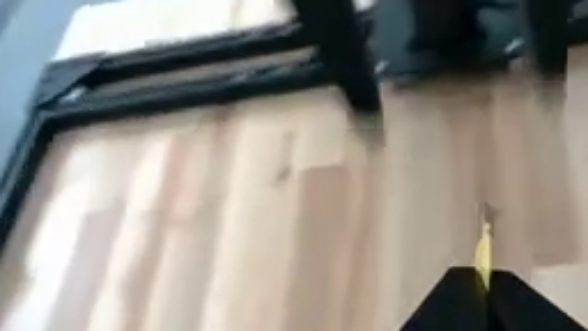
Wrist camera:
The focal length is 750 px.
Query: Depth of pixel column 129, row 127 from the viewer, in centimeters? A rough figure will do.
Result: 68 centimeters
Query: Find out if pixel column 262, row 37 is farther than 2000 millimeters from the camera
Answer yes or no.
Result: No
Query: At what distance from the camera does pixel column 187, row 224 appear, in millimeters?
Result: 582 millimeters
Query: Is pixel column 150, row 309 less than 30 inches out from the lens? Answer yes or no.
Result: Yes
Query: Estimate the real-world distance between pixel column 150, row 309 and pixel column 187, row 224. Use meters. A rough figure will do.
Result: 0.07 meters
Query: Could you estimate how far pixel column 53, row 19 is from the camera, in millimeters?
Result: 2672 millimeters
